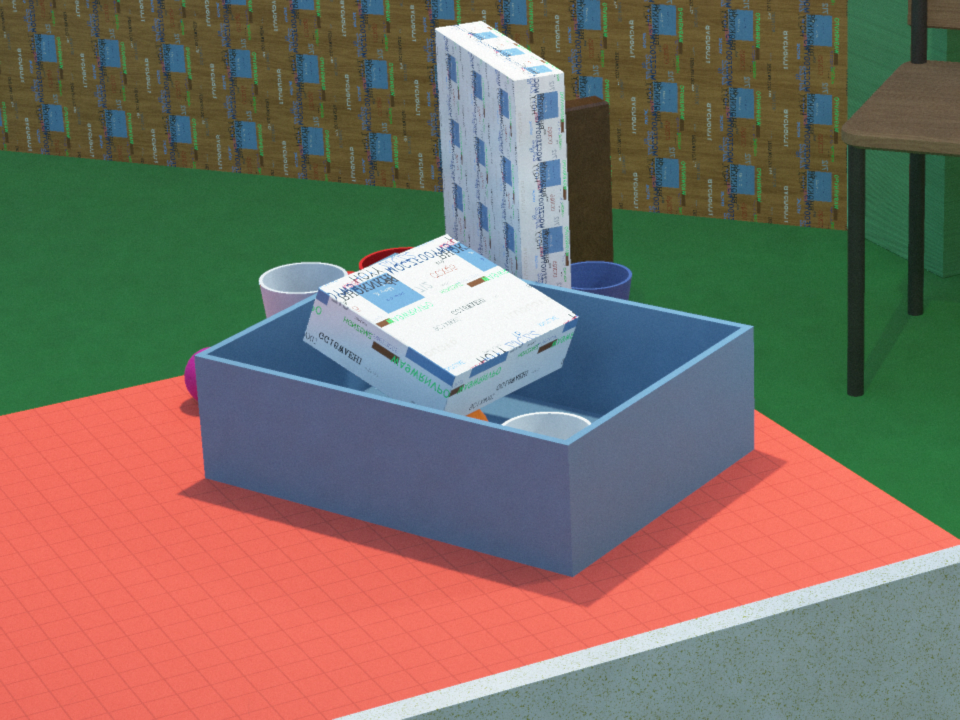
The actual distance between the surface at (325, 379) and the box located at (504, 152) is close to 0.9 ft.
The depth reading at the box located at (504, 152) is 8.9 ft.
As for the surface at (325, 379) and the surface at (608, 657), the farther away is the surface at (325, 379).
